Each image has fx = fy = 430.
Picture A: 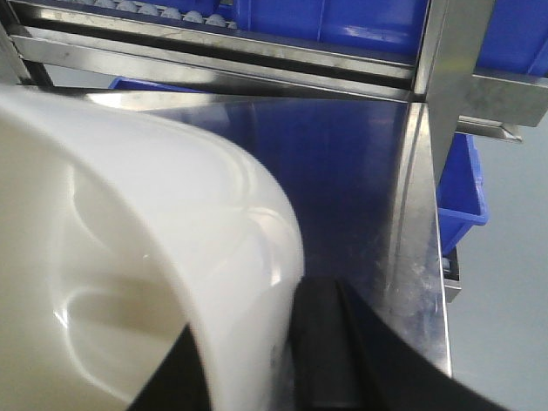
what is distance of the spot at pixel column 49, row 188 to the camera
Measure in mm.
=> Approximately 159 mm.
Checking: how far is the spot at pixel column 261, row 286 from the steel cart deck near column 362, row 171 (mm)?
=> Approximately 421 mm.
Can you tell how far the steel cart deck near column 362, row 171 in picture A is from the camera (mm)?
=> Approximately 497 mm.
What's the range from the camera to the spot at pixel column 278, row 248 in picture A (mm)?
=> Approximately 106 mm.
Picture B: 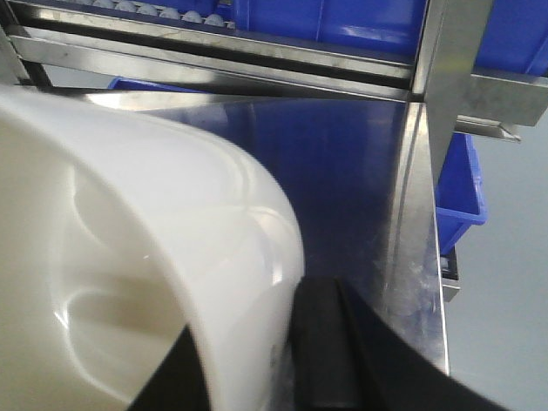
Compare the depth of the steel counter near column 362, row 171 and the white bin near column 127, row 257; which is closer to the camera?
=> The white bin.
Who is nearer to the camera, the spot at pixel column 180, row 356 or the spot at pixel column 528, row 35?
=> The spot at pixel column 180, row 356.
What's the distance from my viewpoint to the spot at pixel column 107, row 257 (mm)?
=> Approximately 171 mm.
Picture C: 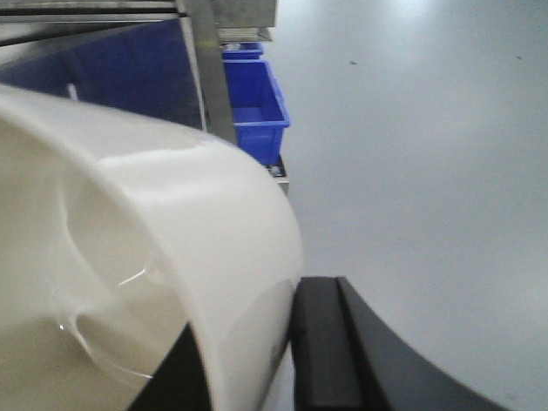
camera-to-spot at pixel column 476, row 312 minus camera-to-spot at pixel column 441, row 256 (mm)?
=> Approximately -202 mm.
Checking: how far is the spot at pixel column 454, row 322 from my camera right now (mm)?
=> Approximately 1009 mm.
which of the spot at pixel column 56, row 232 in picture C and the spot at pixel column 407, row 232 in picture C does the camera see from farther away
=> The spot at pixel column 407, row 232 in picture C.
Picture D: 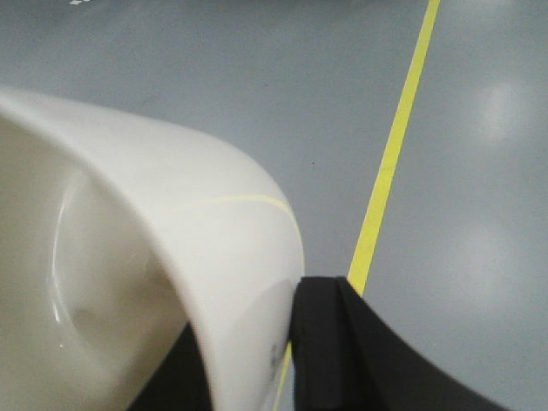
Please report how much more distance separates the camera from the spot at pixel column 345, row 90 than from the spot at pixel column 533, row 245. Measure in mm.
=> Approximately 790 mm.
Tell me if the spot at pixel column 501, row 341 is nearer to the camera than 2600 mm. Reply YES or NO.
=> YES.
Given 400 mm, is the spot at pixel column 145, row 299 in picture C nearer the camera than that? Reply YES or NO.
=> YES.
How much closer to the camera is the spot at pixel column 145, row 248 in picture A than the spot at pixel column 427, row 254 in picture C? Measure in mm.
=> 991 mm.
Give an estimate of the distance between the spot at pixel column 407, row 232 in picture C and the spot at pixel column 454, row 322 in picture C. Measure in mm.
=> Approximately 336 mm.
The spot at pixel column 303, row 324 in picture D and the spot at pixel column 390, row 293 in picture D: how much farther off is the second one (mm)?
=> Approximately 1086 mm.
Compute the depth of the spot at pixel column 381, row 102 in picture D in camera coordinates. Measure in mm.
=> Approximately 1677 mm.
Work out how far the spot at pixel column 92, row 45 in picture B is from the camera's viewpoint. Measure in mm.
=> Approximately 621 mm.
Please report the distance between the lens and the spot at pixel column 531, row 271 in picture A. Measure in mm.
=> Approximately 1267 mm.
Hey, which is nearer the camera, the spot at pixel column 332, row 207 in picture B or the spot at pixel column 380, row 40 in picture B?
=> The spot at pixel column 332, row 207 in picture B.
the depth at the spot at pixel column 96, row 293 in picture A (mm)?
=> Approximately 169 mm.
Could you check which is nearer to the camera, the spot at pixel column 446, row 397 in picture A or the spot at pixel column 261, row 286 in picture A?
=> The spot at pixel column 446, row 397 in picture A.
